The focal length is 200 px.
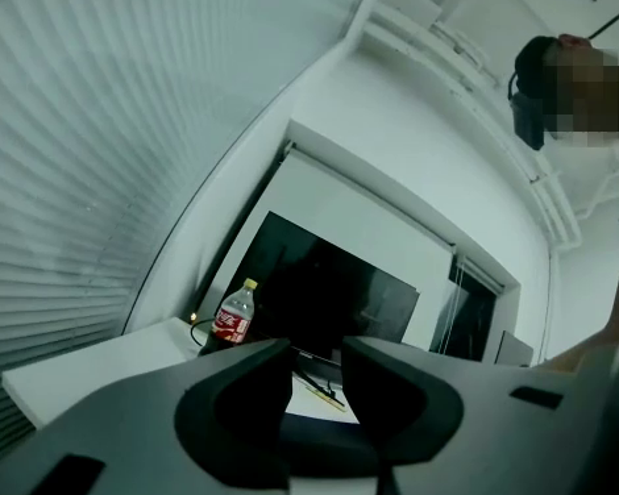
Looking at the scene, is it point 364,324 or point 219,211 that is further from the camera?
point 219,211

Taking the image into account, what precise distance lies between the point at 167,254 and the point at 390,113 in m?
1.479

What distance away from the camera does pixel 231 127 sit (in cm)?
47.6

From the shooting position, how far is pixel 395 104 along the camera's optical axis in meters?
1.176

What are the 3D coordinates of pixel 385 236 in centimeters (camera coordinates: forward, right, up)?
(109.1, 43.6, 6.3)

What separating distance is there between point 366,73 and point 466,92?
31.83 inches

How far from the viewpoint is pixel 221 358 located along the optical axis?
0.078m

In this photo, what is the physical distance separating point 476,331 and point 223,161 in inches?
82.73

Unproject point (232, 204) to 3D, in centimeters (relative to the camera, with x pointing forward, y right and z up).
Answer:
(81.0, -33.1, 18.2)

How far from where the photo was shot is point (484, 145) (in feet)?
4.743

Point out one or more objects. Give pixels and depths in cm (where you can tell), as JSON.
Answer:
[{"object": "mat", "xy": [319, 435]}, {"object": "cola bottle", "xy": [233, 315], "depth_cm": 42.5}]

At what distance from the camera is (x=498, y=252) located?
117.0 centimetres

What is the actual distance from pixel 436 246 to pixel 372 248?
521 mm

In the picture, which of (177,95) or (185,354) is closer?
(177,95)

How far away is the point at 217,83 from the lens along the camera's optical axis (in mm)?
316

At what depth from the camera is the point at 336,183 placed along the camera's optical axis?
3.550ft

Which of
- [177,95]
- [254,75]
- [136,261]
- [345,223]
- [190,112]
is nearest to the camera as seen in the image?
[177,95]

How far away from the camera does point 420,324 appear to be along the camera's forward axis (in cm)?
104.9
